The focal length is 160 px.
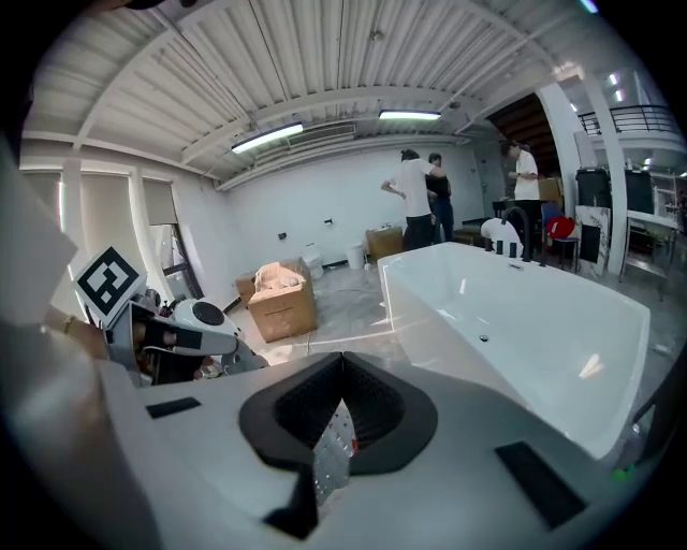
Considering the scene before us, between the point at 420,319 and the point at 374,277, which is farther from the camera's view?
the point at 374,277

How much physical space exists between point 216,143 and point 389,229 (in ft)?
10.742

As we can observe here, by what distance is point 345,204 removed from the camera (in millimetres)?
3546

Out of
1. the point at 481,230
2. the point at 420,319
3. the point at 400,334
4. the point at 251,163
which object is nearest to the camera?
the point at 420,319

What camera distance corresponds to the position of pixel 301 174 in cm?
329.9

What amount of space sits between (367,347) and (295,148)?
352.8 cm

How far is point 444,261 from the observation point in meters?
1.271

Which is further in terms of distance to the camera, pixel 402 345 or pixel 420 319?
pixel 402 345

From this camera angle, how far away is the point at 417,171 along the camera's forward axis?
1.538 m

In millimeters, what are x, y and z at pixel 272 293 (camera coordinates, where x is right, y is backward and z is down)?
(-671, -1489, 194)

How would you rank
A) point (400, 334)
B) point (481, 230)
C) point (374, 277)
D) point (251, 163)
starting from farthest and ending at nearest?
1. point (251, 163)
2. point (374, 277)
3. point (481, 230)
4. point (400, 334)

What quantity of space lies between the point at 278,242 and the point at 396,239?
2.657 meters

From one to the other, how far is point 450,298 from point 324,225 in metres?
3.058

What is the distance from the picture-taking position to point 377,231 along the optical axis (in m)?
2.996

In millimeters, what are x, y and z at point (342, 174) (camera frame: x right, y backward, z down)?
(34, -3357, -2265)

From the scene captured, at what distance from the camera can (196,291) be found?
233.7 centimetres

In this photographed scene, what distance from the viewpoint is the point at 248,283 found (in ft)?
8.014

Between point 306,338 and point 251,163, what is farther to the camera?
point 251,163

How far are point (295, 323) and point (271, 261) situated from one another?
2.730 m

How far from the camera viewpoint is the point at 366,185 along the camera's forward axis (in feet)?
11.295

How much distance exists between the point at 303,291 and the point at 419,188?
1672mm

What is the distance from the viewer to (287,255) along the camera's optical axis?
378.1 centimetres

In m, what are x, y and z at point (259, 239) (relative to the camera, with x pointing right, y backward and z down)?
(-1.984, -3.619, -0.838)
